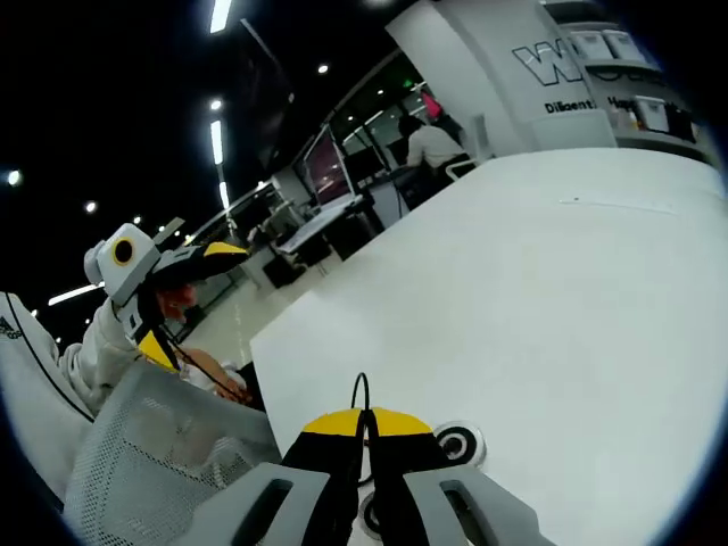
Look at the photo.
How far from the camera would you say the spot at (x=391, y=393) is (inches)?
8.4 inches
How far from the camera would you say the spot at (x=167, y=223) is (inches)?
132.6 inches
How far from the camera would you say the spot at (x=485, y=348) is (inches)?
7.8 inches
How far from the camera would you say the spot at (x=460, y=265) is (inches)?
13.1 inches
How far from the camera would you say the spot at (x=311, y=336) is (inches)?
15.0 inches
How far from the camera would you say the spot at (x=505, y=254) is (inches)?
11.6 inches
